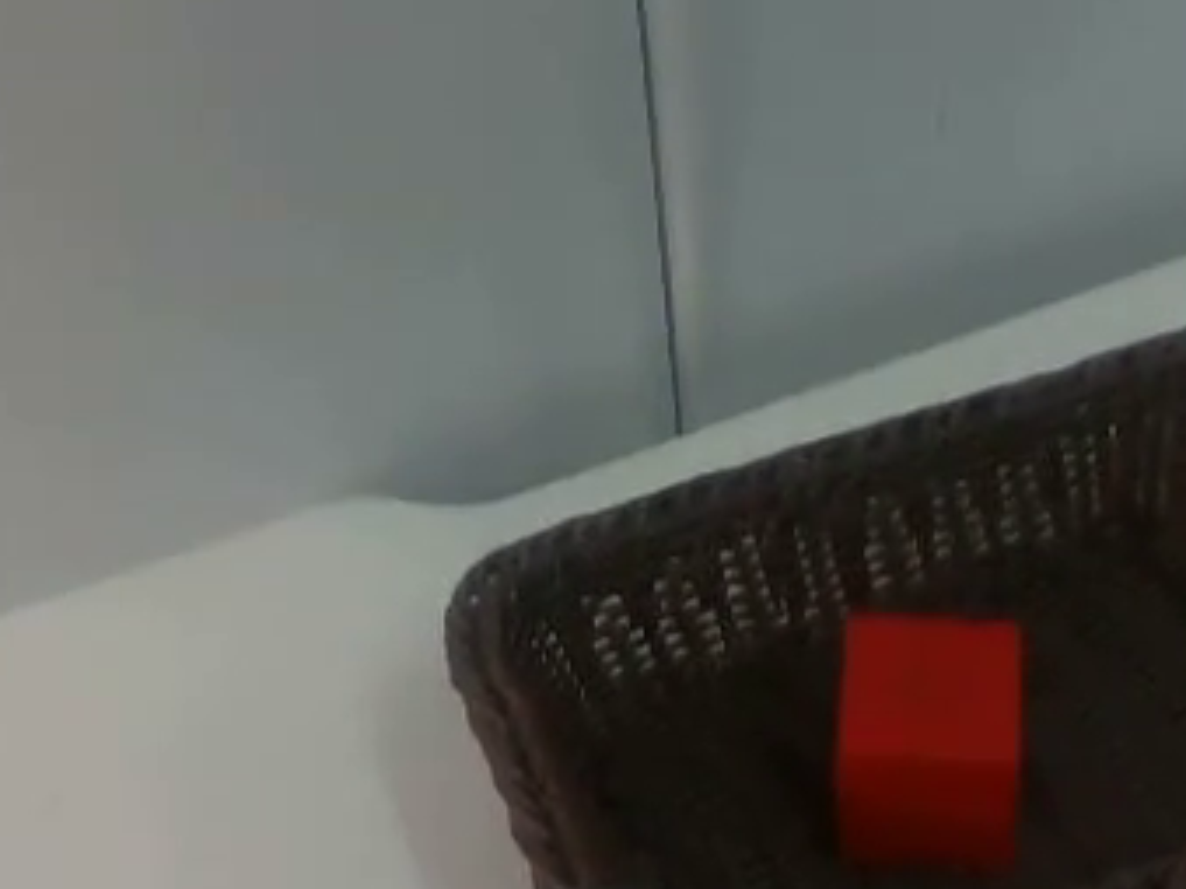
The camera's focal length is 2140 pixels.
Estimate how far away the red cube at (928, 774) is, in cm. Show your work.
Real size ≈ 6.8 cm
Edges: (928, 617), (928, 862)
Apparent size = 862 − 617 = 245 px
Depth = focal length × real size ÷ apparent size = 2140 × 6.8 ÷ 245 = 59.4 cm
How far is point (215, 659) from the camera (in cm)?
70.4
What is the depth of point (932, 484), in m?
0.669
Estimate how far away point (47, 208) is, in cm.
63.8
